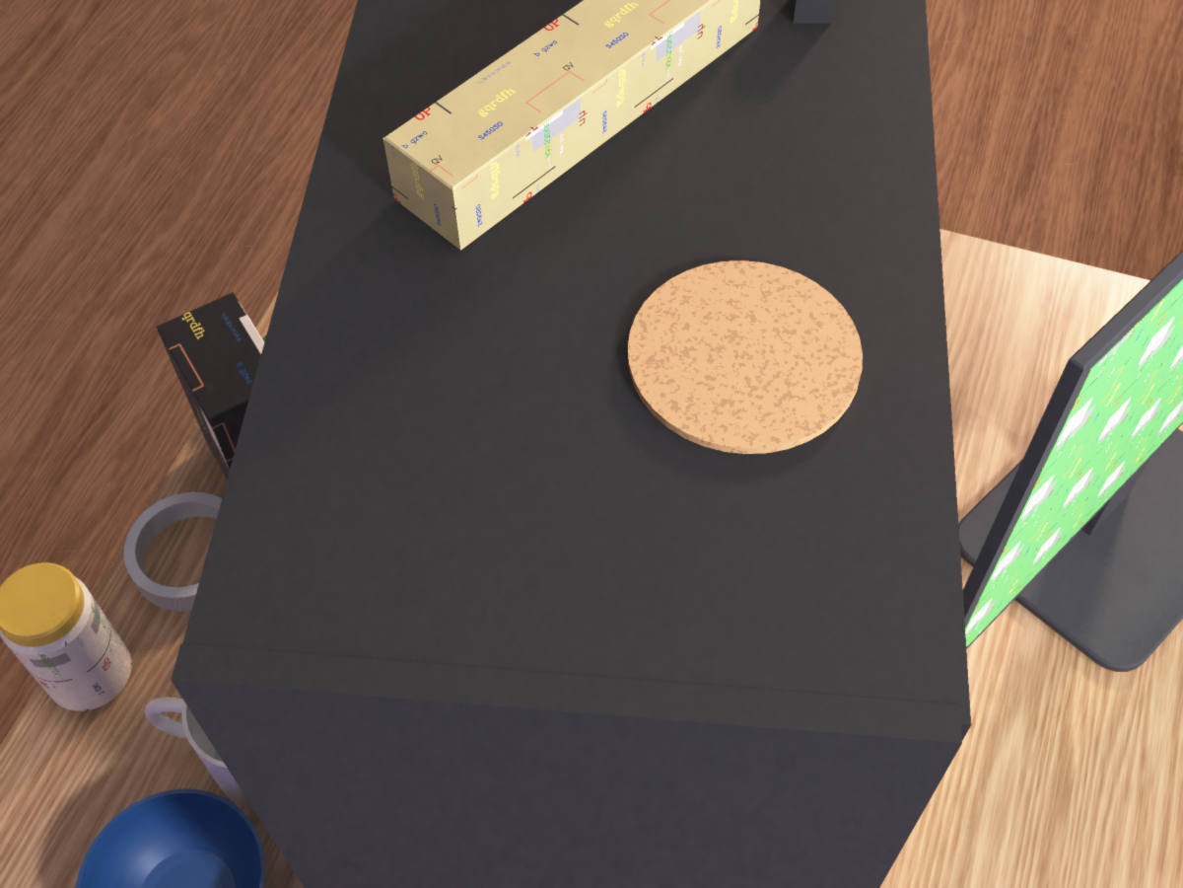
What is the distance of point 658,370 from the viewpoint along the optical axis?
55.1 cm

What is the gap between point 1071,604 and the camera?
1.061 metres

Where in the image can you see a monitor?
[1076, 475]

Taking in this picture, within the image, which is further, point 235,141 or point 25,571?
point 235,141

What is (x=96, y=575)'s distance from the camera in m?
2.069

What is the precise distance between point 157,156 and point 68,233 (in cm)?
22.2

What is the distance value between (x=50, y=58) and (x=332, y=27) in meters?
0.540

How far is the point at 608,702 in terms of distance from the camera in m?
0.478

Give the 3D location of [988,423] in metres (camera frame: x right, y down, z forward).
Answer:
(0.330, -0.017, 1.164)

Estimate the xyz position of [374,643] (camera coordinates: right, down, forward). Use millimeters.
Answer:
(-76, 70, 492)

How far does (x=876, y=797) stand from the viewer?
51.9 centimetres

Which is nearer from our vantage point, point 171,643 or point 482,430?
point 482,430

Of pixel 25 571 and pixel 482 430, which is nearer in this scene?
pixel 482 430

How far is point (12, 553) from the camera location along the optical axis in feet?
6.863

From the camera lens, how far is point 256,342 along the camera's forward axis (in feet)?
3.341

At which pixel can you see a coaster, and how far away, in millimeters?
(744, 357), 554 millimeters

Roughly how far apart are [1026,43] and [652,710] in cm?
250.0

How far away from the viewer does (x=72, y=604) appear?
943 mm

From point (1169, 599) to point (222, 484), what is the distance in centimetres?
74.9
